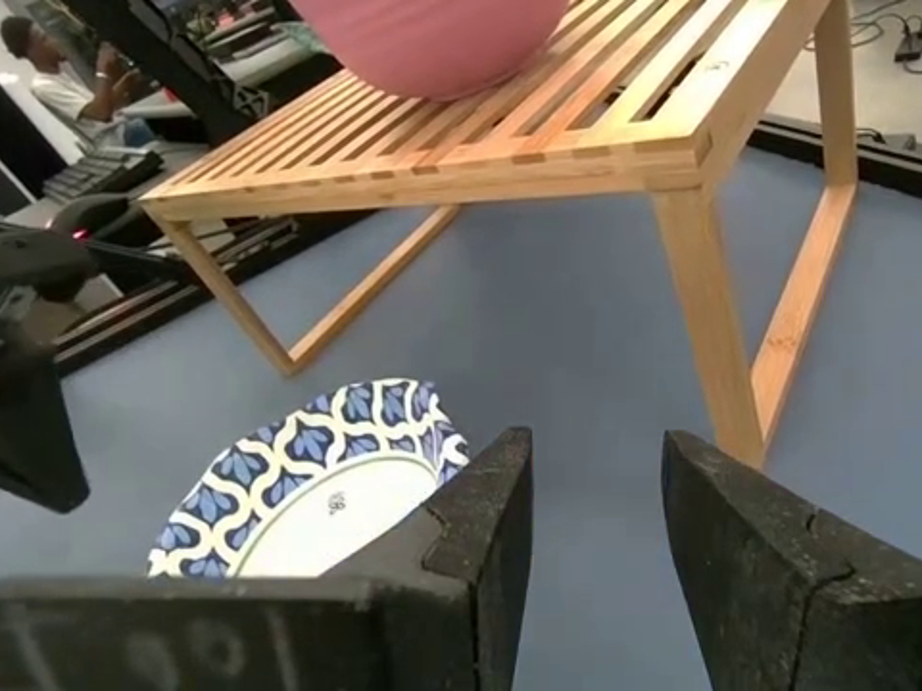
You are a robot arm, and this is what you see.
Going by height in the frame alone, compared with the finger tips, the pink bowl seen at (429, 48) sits higher.
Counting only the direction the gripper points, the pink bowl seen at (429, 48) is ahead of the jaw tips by 21.4 centimeters.
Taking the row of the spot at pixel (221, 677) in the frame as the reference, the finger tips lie above it.
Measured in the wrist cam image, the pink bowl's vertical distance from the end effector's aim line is 8.3 centimeters up.
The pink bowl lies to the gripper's left.
